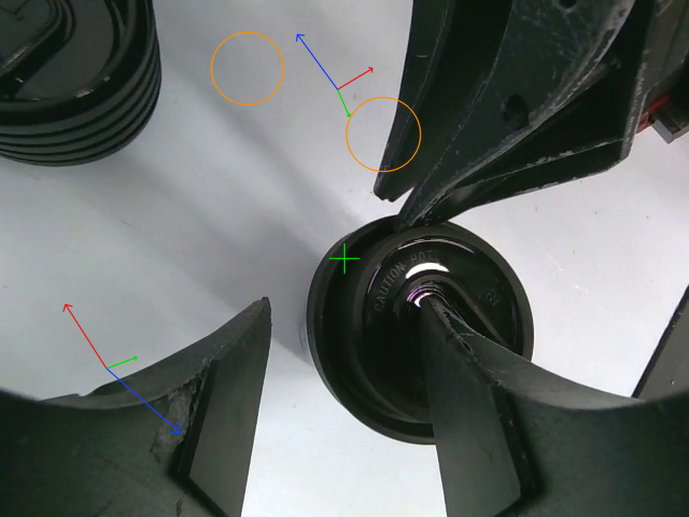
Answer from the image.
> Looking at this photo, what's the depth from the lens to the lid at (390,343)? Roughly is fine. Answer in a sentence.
I'd say 15 cm.
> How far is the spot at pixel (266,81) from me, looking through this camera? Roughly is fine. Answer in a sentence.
The camera is 23 cm from the spot at pixel (266,81).
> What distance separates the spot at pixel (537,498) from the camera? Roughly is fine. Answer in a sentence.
The camera is 6 cm from the spot at pixel (537,498).
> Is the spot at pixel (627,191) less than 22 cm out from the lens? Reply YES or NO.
NO.
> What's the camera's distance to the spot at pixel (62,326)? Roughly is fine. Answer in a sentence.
It's roughly 20 cm from the lens.
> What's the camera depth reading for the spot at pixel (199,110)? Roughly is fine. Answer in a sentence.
It's about 22 cm away.
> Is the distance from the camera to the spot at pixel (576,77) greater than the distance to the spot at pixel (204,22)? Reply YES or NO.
NO.
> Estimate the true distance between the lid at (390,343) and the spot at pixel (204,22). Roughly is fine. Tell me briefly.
Straight line: 19 cm.
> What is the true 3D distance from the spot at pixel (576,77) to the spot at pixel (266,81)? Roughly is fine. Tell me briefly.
Just about 19 cm.
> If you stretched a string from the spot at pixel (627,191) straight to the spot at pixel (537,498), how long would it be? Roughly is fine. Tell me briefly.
Somewhere around 36 cm.
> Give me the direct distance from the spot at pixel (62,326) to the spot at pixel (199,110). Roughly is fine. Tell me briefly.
Straight line: 13 cm.
